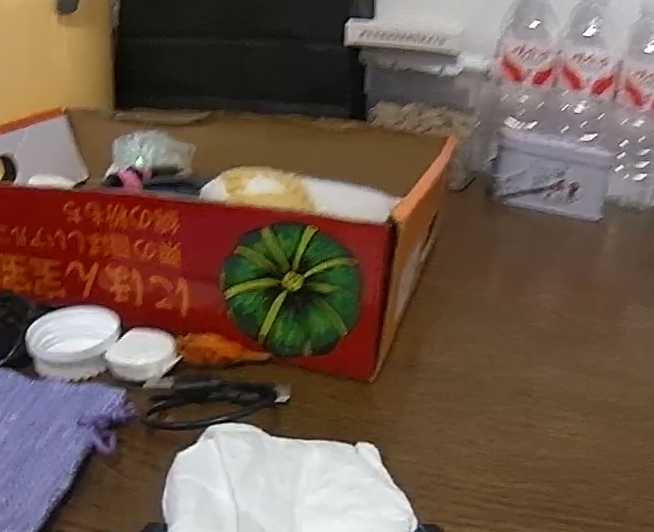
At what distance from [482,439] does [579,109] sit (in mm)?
473

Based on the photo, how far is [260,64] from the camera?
608 mm

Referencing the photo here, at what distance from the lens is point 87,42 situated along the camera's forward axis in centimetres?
53.2

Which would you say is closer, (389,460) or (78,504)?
(78,504)

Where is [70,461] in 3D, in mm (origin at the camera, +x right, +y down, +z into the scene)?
(-85, 63, 193)

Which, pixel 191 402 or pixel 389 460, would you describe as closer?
pixel 389 460

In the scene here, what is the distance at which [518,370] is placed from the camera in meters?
0.29

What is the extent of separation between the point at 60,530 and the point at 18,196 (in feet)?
0.55

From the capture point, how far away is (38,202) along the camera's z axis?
276mm

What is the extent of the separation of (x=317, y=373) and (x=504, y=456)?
0.09m

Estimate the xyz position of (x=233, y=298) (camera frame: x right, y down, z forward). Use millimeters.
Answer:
(-39, 13, 266)

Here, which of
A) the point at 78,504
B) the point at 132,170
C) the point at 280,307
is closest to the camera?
the point at 78,504

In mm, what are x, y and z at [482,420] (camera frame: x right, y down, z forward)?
(63, 60, 247)

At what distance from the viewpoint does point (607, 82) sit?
585mm

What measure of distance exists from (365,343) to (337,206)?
10.8 centimetres

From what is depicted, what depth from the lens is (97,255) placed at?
278mm

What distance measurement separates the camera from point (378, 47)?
21.47 inches

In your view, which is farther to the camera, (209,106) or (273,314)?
(209,106)

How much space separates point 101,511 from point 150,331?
11.5 cm

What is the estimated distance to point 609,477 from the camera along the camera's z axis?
218 millimetres

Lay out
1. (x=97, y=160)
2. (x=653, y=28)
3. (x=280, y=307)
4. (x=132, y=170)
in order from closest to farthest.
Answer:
(x=280, y=307) < (x=132, y=170) < (x=97, y=160) < (x=653, y=28)

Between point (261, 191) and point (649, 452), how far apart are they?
0.22 metres

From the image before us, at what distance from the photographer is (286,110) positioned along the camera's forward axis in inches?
24.18
